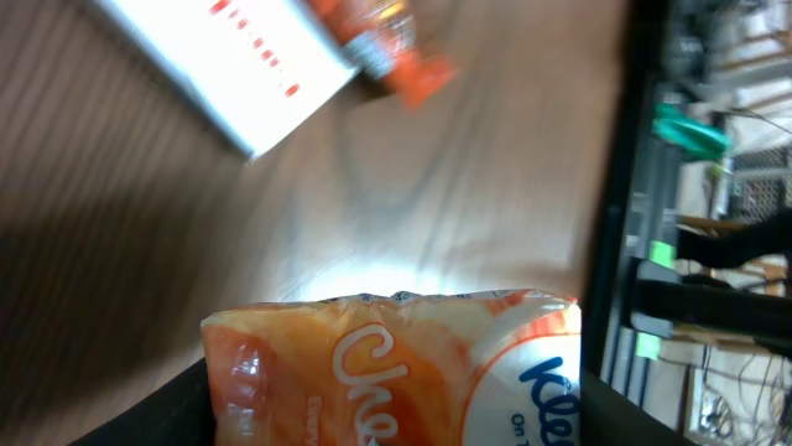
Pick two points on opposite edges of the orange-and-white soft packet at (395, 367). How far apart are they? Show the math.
Real size ~ 6.8 cm
Endpoints: (208, 367), (578, 367)
Size in the image = 578 - 208 = 370 px
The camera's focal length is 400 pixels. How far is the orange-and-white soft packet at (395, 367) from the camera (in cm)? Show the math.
Distance from the camera = focal length * real size / size in the image = 400 * 6.8 / 370 = 7.4 cm
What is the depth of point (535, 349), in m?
0.072
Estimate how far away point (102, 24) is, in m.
0.134
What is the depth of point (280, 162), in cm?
16.5
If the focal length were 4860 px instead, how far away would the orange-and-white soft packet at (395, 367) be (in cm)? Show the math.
Distance from the camera = focal length * real size / size in the image = 4860 * 6.8 / 370 = 89.3 cm
